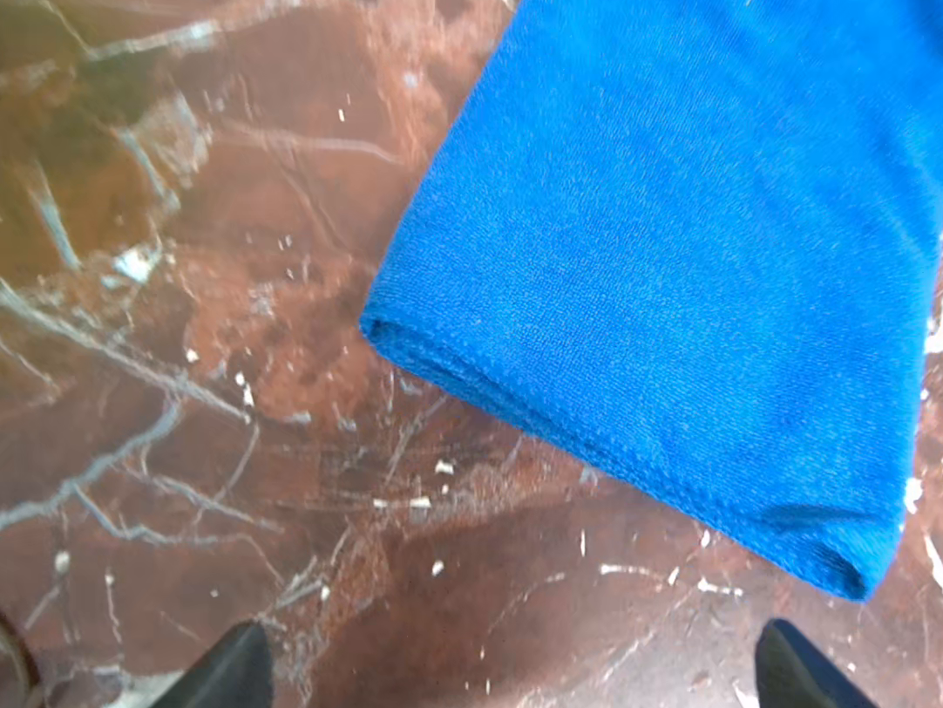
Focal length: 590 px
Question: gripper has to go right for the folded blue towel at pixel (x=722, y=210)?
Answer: yep

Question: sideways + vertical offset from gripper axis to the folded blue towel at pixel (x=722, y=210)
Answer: 0.070 m to the right / 0.033 m up

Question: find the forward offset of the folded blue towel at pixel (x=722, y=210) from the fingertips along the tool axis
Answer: 0.124 m

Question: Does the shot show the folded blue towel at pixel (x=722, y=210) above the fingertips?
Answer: yep

